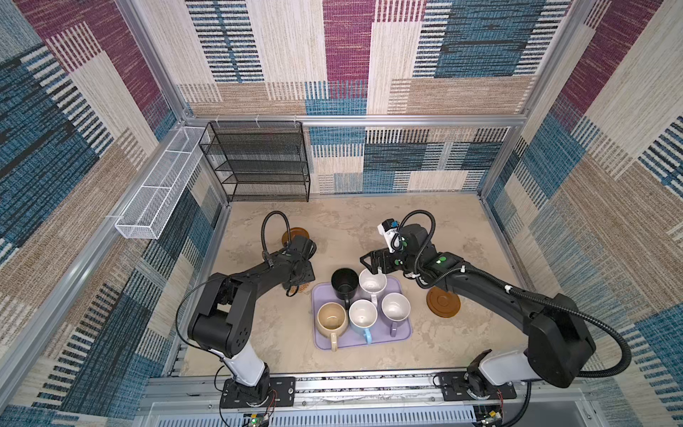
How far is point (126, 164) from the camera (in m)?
0.71
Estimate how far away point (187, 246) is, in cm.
96.9
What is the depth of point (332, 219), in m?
1.14
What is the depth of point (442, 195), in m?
1.25
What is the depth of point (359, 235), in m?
1.09
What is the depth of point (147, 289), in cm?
78.0
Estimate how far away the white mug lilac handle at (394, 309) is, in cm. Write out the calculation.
Real size: about 10.6 cm
Edges: (385, 324), (403, 294)
Size in pixels = sqrt((403 - 385)^2 + (324 - 294)^2) = 35 px
Focal length: about 270 px
Distance from the camera = focal length * real size / size in pixels = 270 * 10.6 / 35 = 81.8 cm
